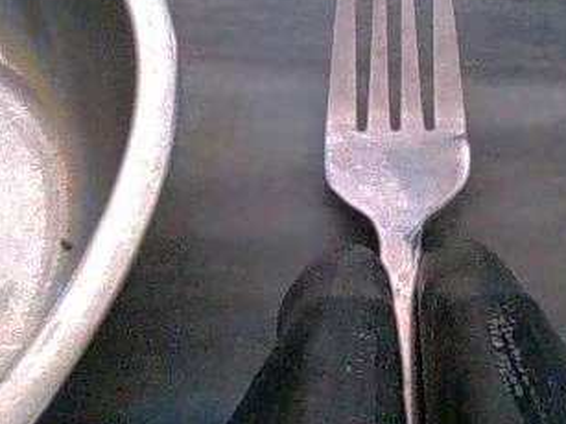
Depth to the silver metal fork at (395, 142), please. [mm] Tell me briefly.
Roughly 123 mm.
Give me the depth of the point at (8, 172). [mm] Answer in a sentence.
That's 125 mm.
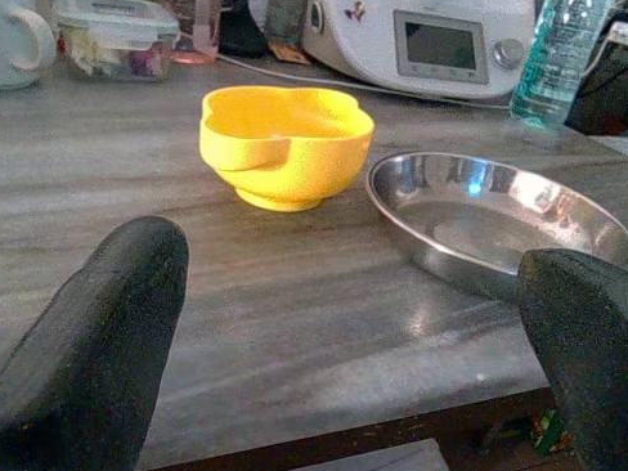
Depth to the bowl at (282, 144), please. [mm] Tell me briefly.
Roughly 276 mm.
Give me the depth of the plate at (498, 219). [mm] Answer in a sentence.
That's 348 mm.
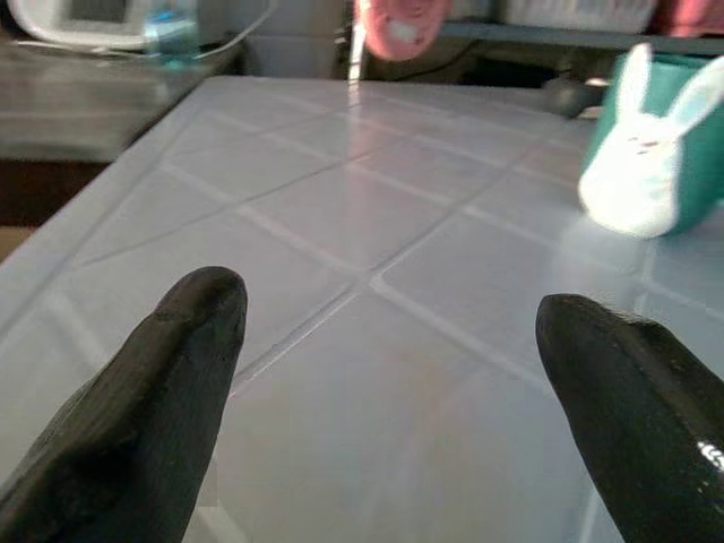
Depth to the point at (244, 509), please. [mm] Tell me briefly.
Roughly 119 mm.
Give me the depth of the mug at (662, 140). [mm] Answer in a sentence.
That's 254 mm.
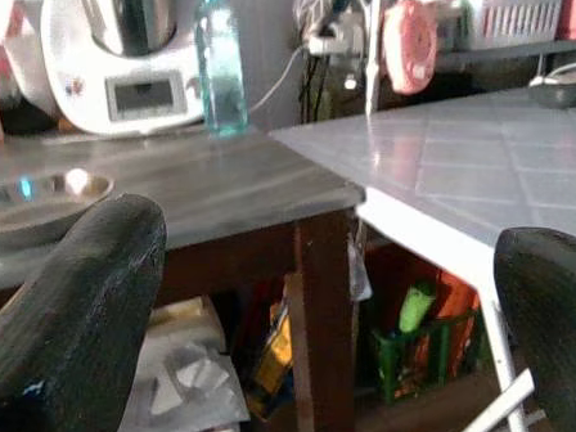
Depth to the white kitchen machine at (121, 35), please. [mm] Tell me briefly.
Roughly 873 mm.
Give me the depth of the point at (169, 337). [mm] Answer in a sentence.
That's 1079 mm.
